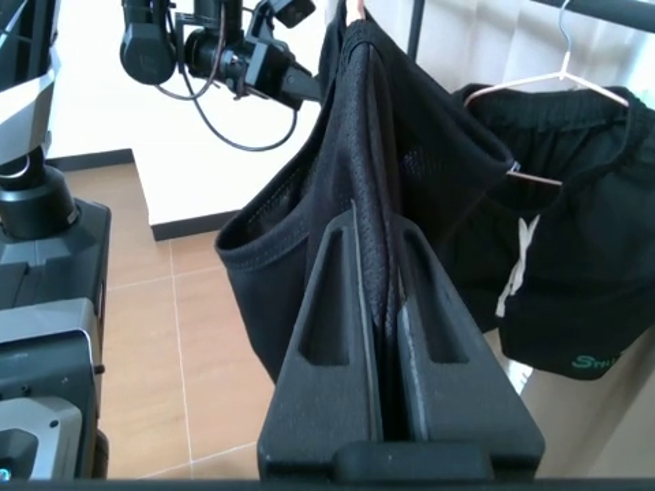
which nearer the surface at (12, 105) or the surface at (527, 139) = the surface at (12, 105)
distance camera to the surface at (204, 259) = 184.8 cm
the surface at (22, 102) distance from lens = 45.6 cm
